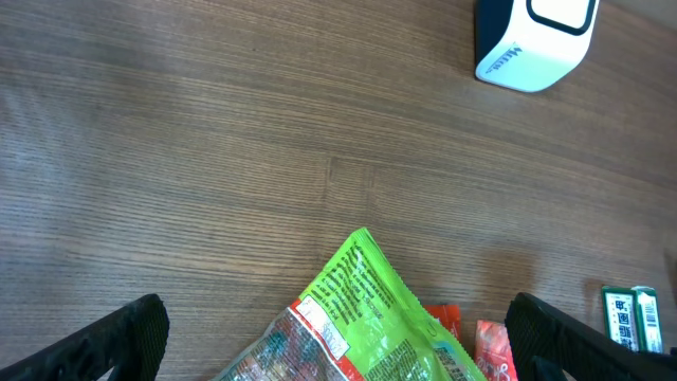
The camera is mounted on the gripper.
<question>Please say whether the red packet located at (445, 312) lies to the right of the robot's hand.</question>
<answer>yes</answer>
<question>need to line the fingers up with the green-and-white cardboard box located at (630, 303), which way, left or right?</question>
<answer>right</answer>
<question>The green packet located at (355, 332) relative to the end effector axis, up/down, as seen from the wrist camera?</question>
<answer>down 4.4 in</answer>
